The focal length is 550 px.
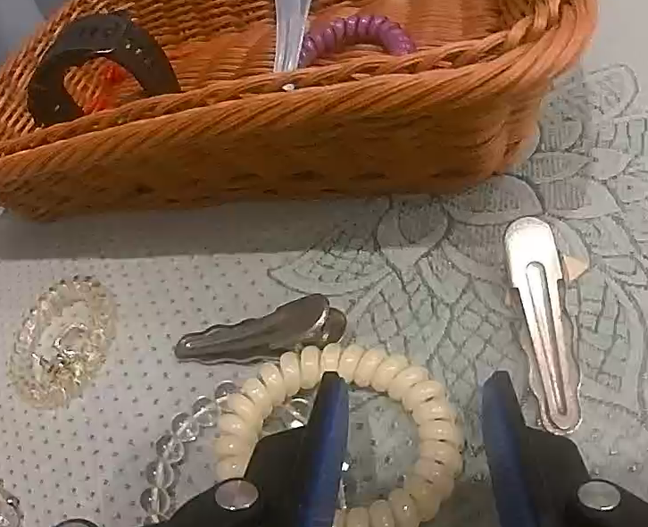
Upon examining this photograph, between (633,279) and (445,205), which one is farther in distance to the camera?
(445,205)

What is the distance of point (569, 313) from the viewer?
0.429 feet

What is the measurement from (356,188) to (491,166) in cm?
4.4

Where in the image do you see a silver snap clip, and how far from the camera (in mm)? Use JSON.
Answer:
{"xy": [542, 310], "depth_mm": 127}

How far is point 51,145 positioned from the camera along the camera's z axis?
158 millimetres

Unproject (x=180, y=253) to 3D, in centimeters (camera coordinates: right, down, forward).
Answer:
(-5.3, -0.4, 19.8)

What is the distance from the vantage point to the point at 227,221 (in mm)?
200

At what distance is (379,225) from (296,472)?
100mm

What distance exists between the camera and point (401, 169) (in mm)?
160

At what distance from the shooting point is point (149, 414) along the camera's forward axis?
0.513 ft

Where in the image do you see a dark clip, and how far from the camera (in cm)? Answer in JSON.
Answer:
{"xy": [265, 337], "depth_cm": 15.4}

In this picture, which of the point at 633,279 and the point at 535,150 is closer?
the point at 633,279

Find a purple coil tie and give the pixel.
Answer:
(359, 37)

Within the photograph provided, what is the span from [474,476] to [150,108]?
12.6 centimetres

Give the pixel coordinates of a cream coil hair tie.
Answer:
(412,408)

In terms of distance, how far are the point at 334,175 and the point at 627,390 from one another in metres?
0.10

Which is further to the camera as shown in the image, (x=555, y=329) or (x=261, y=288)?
(x=261, y=288)

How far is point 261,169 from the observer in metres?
0.17

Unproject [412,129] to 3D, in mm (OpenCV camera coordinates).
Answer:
(21, -33, 132)

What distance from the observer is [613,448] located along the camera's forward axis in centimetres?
10.5

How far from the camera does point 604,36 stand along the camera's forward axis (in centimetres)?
20.8
